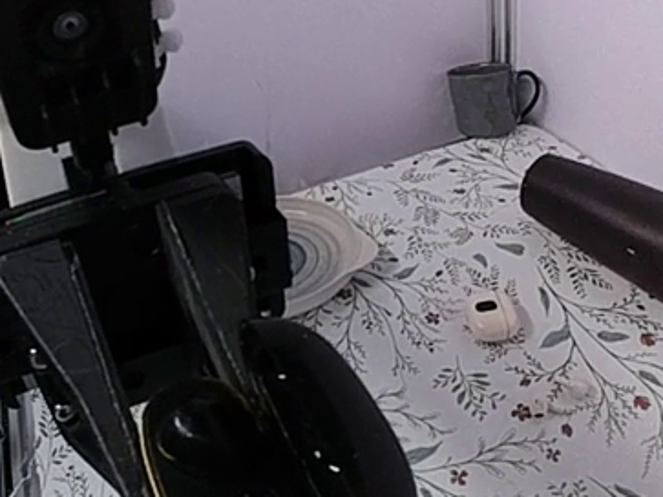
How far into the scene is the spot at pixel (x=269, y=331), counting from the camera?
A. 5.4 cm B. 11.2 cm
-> B
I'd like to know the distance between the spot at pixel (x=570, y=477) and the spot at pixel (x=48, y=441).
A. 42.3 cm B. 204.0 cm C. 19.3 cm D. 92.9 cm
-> A
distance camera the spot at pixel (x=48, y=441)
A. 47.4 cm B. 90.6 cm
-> A
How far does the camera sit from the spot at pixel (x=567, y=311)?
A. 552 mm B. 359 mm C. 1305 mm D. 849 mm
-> A
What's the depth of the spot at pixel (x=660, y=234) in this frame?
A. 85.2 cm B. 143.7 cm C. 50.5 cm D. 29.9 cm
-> C
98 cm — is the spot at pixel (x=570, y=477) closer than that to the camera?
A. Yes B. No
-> A
